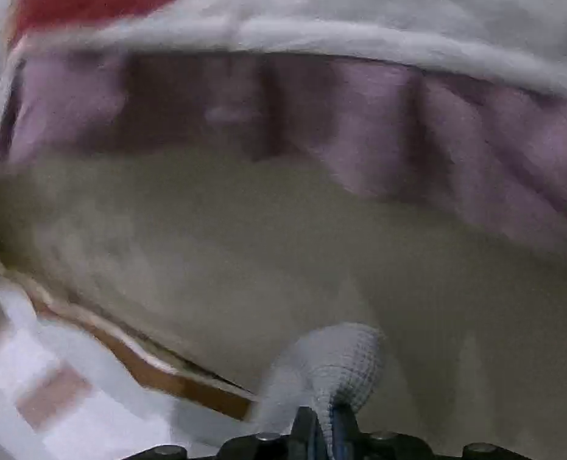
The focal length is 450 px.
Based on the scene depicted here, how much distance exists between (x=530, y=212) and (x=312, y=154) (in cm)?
8.7

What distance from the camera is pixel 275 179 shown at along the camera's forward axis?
21.0 cm

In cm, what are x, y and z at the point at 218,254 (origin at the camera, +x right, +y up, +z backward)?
(-3.8, -1.4, -26.3)

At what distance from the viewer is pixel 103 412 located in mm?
292

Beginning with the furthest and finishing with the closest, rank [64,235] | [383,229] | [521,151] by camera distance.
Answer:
[64,235] → [383,229] → [521,151]

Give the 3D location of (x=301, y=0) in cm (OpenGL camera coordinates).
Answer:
(0.5, 8.5, -15.1)

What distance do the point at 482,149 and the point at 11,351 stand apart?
17.90 inches

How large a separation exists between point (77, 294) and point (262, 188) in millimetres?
357

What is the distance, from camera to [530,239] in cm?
13.4

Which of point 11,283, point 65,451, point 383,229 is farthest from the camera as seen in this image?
point 11,283

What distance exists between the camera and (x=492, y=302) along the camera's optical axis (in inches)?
6.23

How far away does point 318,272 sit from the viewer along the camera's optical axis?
0.707 feet

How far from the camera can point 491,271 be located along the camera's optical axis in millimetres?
154

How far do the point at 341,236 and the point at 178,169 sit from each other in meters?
0.112

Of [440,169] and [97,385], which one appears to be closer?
[440,169]

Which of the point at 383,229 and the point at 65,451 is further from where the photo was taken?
the point at 65,451

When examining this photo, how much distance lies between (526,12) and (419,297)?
0.121 meters

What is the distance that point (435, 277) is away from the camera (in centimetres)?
17.2

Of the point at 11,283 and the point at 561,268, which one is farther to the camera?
the point at 11,283

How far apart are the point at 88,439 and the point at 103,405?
0.034 meters

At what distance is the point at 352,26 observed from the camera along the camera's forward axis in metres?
0.143

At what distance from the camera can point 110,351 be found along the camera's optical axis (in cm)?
36.6

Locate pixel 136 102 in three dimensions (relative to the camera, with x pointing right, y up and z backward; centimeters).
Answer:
(-6.1, 5.5, -17.8)
